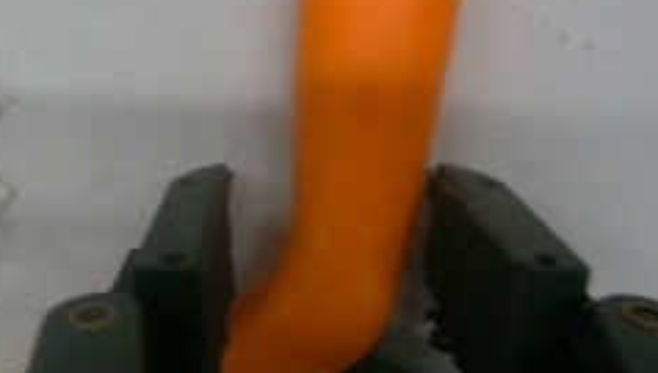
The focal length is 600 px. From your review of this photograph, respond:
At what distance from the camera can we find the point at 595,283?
0.372 feet

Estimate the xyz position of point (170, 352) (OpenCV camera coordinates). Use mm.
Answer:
(-18, 19, 68)

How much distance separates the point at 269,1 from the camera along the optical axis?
0.105 metres

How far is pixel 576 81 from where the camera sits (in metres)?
0.108

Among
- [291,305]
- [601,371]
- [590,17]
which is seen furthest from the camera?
[590,17]

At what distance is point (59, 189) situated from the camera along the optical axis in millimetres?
107

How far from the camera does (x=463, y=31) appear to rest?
10.7 cm

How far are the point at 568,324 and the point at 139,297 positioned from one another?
0.049 meters

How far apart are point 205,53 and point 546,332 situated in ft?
0.232

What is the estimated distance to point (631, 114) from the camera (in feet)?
0.360

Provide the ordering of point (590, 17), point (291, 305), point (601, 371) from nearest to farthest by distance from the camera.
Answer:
point (601, 371)
point (291, 305)
point (590, 17)

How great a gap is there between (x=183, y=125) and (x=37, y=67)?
0.029m

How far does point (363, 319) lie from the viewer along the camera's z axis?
0.085 m

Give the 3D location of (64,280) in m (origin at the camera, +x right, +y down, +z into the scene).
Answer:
(-0.050, 0.018, 0.110)

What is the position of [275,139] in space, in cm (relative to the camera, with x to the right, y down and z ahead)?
(-1.0, -0.8, 10.8)

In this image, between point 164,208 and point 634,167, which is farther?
point 634,167

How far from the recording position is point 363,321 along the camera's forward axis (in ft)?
0.278

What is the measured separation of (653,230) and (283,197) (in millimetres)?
67

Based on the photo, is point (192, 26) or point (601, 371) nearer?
point (601, 371)

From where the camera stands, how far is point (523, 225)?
7.7 cm

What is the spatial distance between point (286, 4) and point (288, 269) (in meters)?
0.048

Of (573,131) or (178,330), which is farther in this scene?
(573,131)

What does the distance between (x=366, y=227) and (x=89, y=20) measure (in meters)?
0.062
